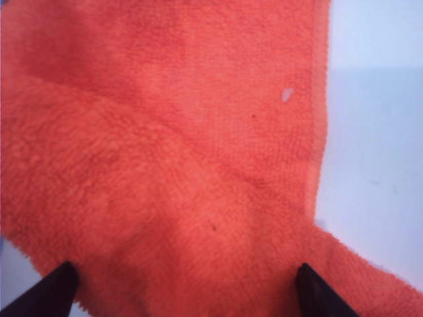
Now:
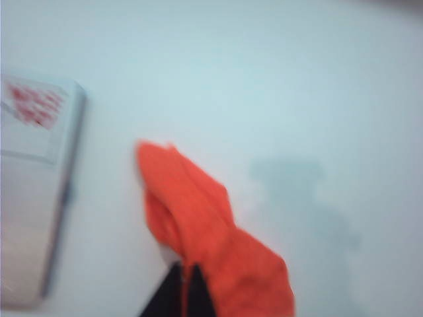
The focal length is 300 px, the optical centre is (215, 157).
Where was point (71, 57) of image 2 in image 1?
out of view
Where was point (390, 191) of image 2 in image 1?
out of view
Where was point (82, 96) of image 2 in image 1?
out of view
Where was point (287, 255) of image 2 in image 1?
out of view
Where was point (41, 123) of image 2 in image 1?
out of view
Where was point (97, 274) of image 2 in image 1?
out of view
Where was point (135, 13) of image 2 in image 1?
out of view
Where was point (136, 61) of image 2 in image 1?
out of view
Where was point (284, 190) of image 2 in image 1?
out of view
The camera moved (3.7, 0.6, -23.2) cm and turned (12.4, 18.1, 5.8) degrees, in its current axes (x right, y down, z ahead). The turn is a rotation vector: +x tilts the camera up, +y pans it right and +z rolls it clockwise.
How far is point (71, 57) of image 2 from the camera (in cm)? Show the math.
Match in image 1: out of view, so can't triangulate
Depth by eye ≈ 35.1 cm
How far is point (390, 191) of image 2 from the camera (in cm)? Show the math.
Match in image 1: out of view, so can't triangulate
Depth by eye ≈ 43.6 cm
